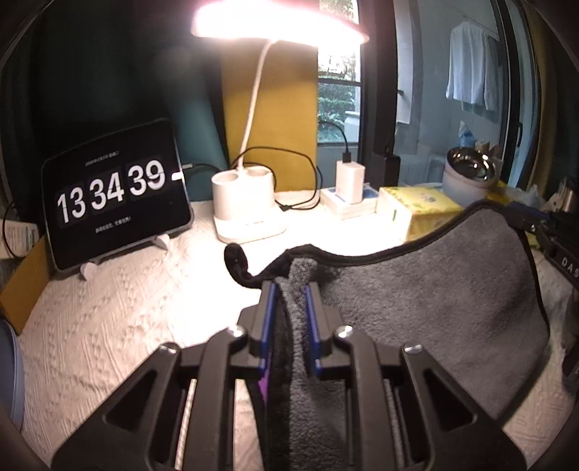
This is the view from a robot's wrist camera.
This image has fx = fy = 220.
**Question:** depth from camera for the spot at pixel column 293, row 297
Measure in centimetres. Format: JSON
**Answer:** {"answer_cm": 12.7}

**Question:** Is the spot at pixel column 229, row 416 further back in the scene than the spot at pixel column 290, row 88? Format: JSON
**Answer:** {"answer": false}

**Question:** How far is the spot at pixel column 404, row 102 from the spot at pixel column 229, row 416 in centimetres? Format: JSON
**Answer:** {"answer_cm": 249.3}

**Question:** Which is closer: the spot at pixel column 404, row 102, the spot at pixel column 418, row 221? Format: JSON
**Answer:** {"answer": "spot at pixel column 418, row 221"}

